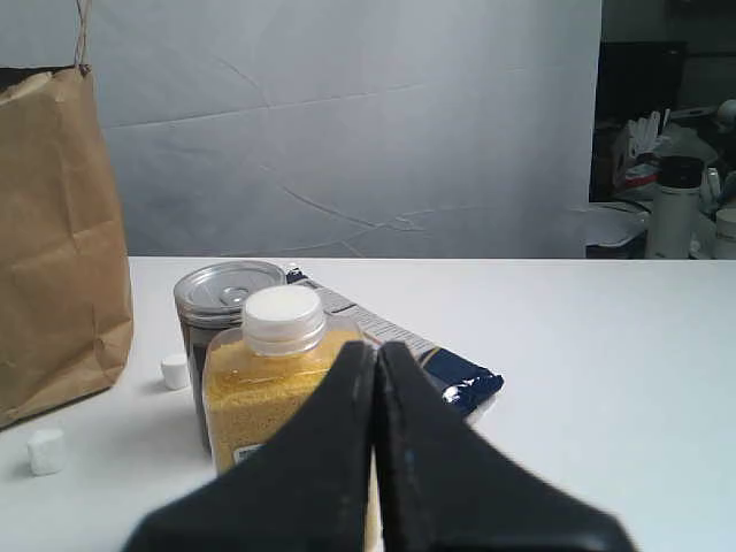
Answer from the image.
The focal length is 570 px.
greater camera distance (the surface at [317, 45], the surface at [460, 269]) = the surface at [317, 45]
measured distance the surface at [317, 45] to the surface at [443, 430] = 78cm
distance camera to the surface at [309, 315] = 27cm
